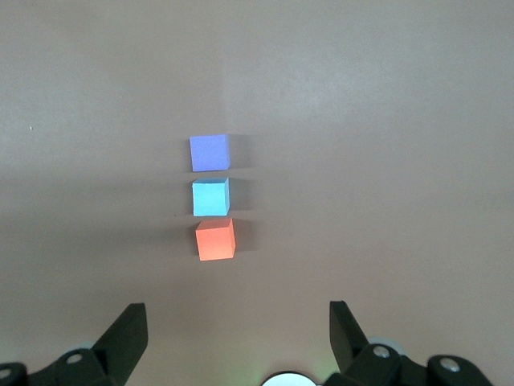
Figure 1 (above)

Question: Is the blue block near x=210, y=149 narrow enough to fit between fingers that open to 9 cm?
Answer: Yes.

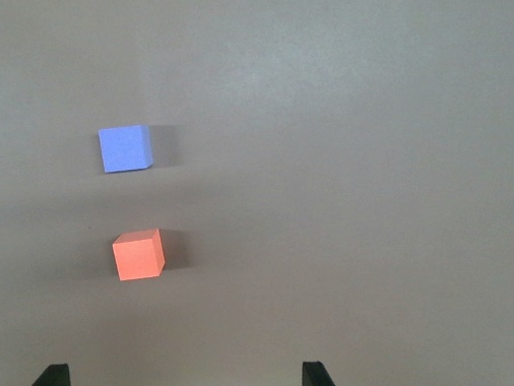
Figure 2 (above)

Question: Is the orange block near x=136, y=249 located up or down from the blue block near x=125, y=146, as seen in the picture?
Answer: Down.

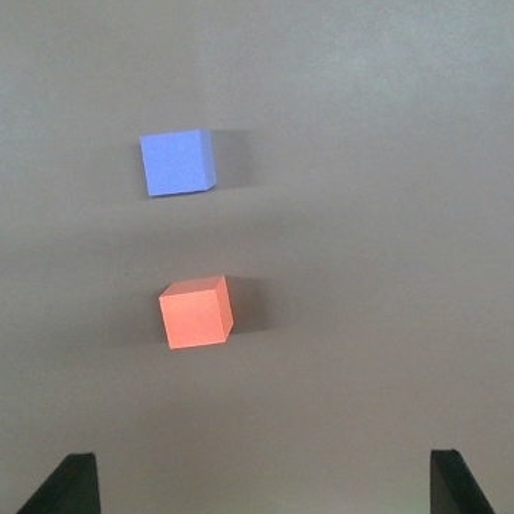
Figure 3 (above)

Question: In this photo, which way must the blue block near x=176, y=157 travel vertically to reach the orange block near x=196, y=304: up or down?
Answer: Down.

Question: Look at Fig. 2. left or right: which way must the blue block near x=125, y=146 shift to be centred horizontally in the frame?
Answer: Right.

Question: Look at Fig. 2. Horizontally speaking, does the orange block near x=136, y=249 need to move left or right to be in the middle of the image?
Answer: Right.

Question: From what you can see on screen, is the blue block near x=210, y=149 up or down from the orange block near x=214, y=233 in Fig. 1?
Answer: Up.

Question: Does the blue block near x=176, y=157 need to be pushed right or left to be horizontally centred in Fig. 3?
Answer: Right.

